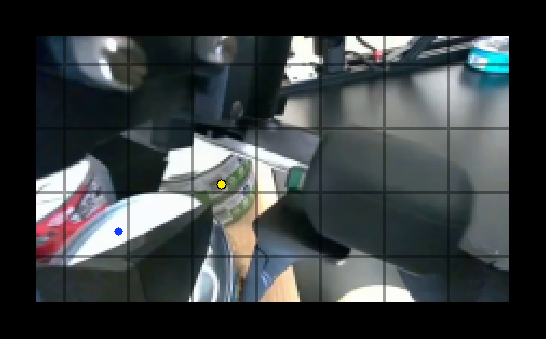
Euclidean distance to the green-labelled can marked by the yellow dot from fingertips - 90 mm
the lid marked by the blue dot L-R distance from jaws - left by 93 mm
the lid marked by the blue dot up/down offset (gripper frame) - down by 18 mm
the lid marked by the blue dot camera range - 126 mm
